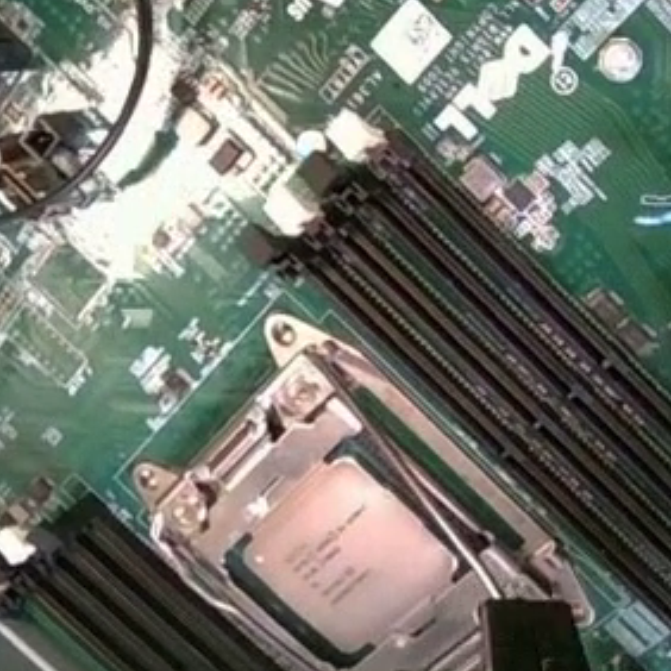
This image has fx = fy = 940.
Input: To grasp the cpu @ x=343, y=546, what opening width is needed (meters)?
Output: Around 0.042 m, I'd say.
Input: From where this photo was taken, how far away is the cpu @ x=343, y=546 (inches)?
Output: The depth is 8.6 in.
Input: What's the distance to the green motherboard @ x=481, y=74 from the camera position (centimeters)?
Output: Depth: 18.6 cm.
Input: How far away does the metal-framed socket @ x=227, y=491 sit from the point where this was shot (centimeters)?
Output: The depth is 22.4 cm.
